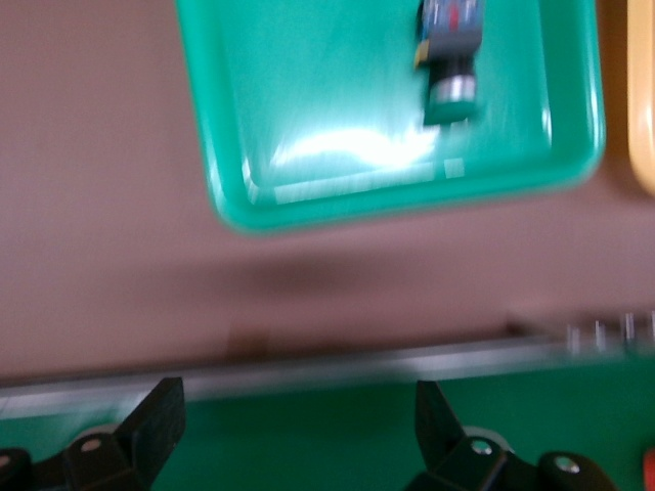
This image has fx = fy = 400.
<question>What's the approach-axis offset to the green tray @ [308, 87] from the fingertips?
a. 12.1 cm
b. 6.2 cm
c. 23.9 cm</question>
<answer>a.</answer>
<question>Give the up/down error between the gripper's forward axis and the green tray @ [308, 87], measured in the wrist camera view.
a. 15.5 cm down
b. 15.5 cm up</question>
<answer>b.</answer>
